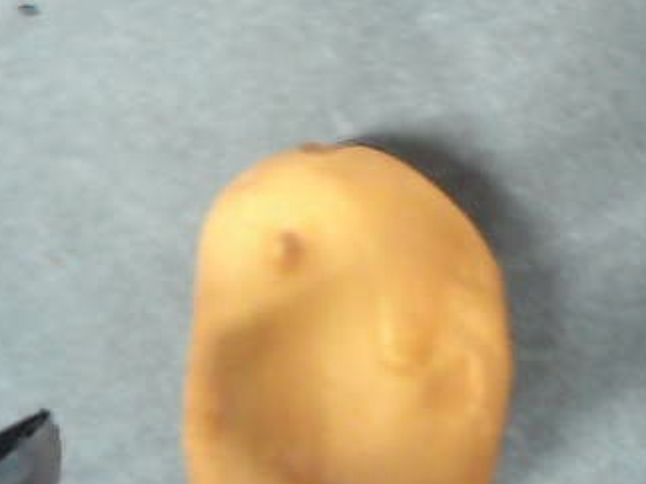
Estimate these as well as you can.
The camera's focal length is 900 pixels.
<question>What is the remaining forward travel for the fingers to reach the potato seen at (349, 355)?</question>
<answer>2.0 centimeters.</answer>
